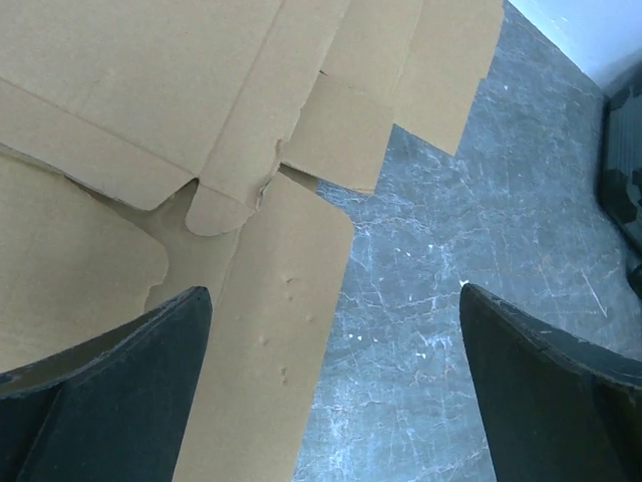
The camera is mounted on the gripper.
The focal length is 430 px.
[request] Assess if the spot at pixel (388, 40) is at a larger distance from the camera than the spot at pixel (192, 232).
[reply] Yes.
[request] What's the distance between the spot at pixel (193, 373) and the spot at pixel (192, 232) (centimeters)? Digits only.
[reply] 7.2
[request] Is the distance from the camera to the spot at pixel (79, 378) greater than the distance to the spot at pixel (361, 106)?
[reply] No.
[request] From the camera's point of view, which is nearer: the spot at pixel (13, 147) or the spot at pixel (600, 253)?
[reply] spot at pixel (13, 147)
